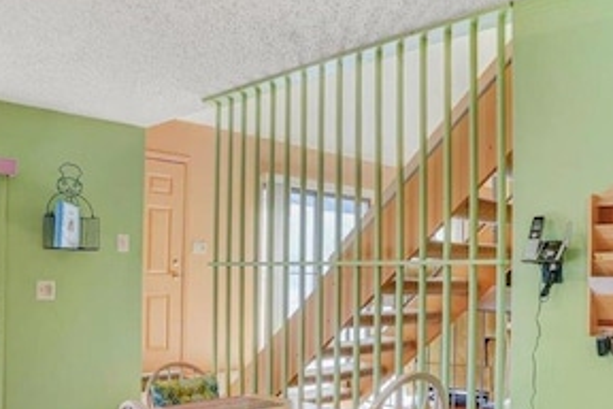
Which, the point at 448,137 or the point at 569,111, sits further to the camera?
the point at 448,137

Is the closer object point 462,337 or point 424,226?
point 424,226

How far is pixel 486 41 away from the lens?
330 cm

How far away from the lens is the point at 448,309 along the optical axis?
8.89 feet

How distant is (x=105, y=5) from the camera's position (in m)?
2.73

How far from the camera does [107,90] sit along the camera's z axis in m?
3.92

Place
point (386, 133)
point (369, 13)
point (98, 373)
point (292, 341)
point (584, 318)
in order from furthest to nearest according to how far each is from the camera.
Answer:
point (386, 133) → point (98, 373) → point (292, 341) → point (369, 13) → point (584, 318)

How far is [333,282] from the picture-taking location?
3.33 meters

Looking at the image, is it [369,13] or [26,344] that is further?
[26,344]

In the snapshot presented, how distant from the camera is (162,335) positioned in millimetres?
5304

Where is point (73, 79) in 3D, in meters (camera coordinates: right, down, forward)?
(-1.31, -0.68, 3.71)

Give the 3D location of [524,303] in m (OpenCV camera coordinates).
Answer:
(0.85, 0.39, 2.37)

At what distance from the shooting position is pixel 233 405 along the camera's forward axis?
303 cm

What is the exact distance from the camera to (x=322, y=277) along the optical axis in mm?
3396

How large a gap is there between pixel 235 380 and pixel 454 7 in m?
3.05

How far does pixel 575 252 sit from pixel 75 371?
137 inches

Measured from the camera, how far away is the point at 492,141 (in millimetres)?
2874

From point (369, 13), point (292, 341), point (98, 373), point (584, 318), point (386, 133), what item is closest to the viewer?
point (584, 318)

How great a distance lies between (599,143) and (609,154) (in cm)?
6

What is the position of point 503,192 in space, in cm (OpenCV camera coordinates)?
(80, -4, 252)

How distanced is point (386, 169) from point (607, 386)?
17.5 ft

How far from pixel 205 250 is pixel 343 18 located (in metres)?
3.32

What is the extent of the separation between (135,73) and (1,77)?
79cm
